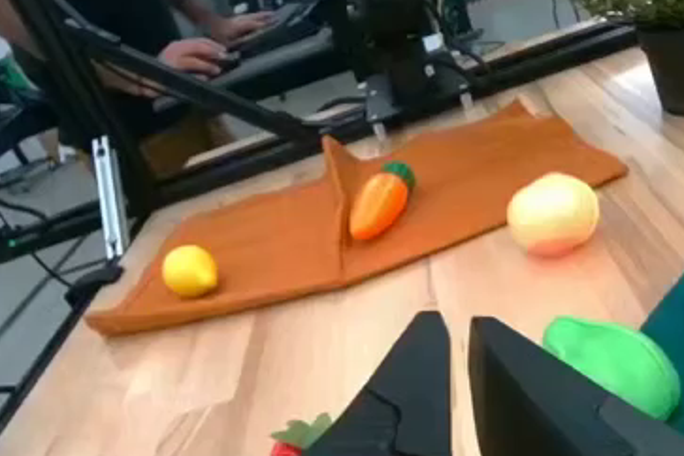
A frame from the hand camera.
Q1. find the forward offset of the yellow lemon at pixel [189, 266] from the fingertips along the gripper's axis
In meters, please. Tell me briefly.
A1. 0.366 metres.

Q2. To grab the yellow lemon at pixel [189, 266], do I steer left or right? Tell me briefly.
A2. I'd say left.

